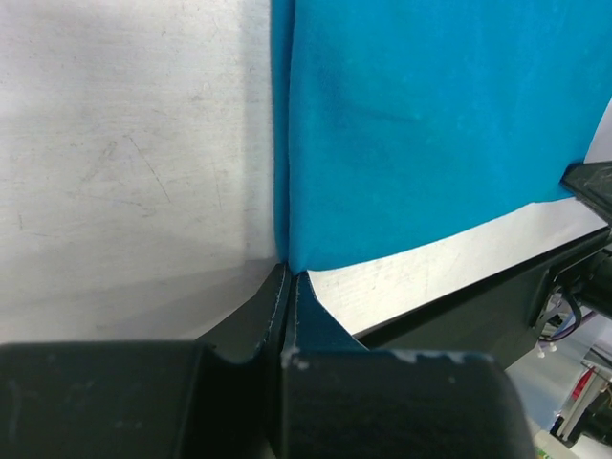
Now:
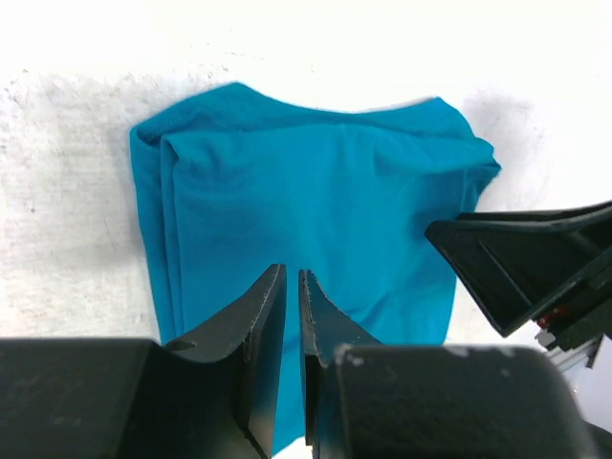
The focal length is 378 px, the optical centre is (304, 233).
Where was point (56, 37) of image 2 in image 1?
out of view
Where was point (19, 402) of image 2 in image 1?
on the gripper
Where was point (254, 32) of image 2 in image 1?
out of view
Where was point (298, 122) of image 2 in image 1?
out of view
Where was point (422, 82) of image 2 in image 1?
out of view
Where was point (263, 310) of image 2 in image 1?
on the gripper
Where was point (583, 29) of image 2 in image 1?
out of view
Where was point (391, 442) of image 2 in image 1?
on the gripper
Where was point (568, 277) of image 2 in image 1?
out of view
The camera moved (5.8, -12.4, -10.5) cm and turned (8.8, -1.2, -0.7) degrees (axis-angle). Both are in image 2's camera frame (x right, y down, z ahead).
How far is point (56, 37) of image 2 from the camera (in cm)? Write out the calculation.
Same point in image 1: out of view, so can't triangulate
Depth by eye ≈ 14.1 cm
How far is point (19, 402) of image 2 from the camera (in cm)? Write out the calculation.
Same point in image 1: it moves with the camera, so can't triangulate
Depth by eye ≈ 3.0 cm
